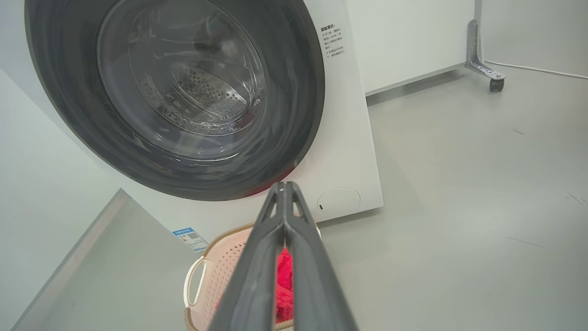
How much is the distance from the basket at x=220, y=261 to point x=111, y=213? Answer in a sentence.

The actual distance between the basket at x=220, y=261 and point x=111, y=213 is close to 98.9 centimetres.

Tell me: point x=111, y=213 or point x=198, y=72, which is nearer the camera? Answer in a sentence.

Of point x=111, y=213 and point x=198, y=72, the one in front from the camera's view is point x=198, y=72.

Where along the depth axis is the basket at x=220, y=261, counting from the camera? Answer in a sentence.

In this image, the depth of the basket at x=220, y=261 is roughly 55.7 centimetres.

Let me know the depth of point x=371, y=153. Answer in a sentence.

Measured from the camera, point x=371, y=153 is 50.4 centimetres away.

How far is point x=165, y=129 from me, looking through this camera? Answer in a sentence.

From the look of it, point x=165, y=129 is 48.8 centimetres from the camera.

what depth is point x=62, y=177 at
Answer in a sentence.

The distance from the camera to point x=62, y=177 is 96.3 centimetres.

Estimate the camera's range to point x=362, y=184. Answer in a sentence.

Relative to the camera, point x=362, y=184 sits at a depth of 55.7 centimetres.

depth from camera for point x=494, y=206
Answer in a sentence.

In this image, the depth of point x=494, y=206 is roughly 52.4 centimetres.

